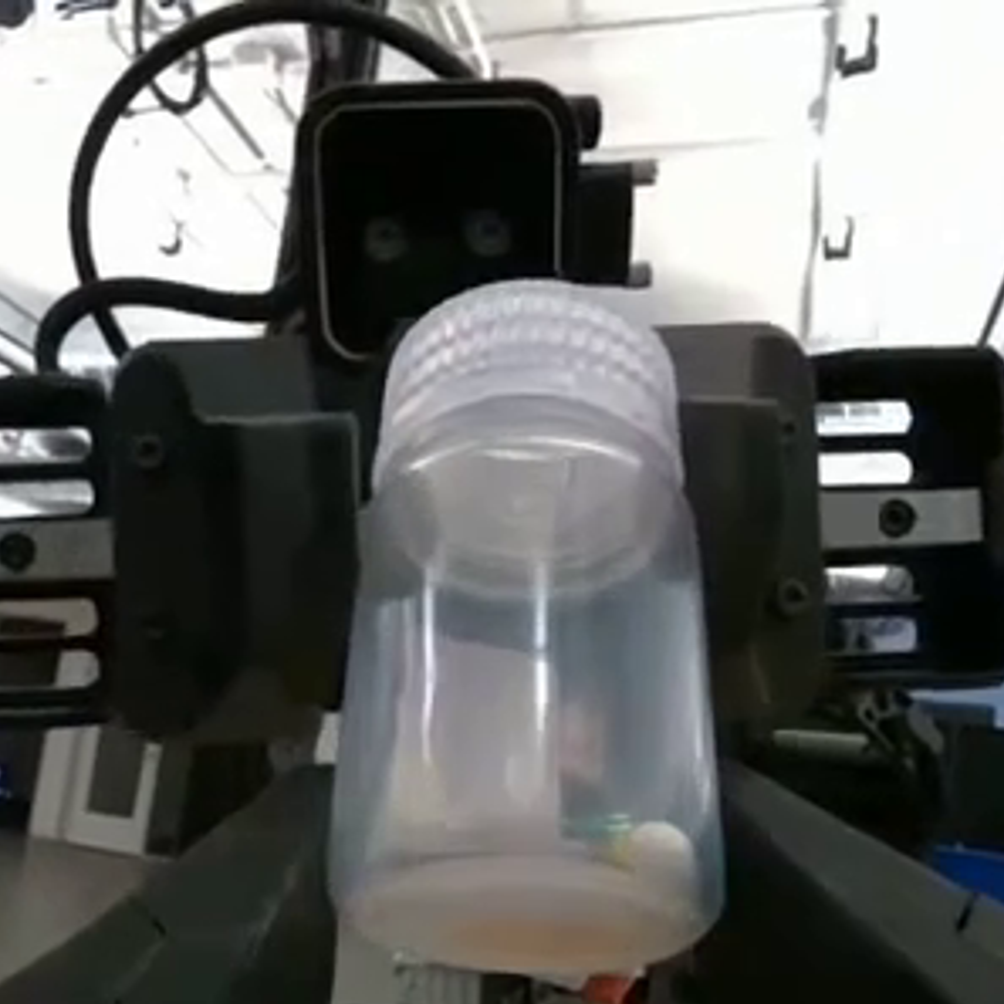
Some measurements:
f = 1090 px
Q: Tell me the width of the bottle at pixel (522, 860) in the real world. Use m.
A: roughly 0.031 m
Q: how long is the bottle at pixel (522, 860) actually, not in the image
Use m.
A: I make the bottle at pixel (522, 860) about 0.066 m.
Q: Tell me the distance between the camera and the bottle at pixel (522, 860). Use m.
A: I'd say 0.080 m.
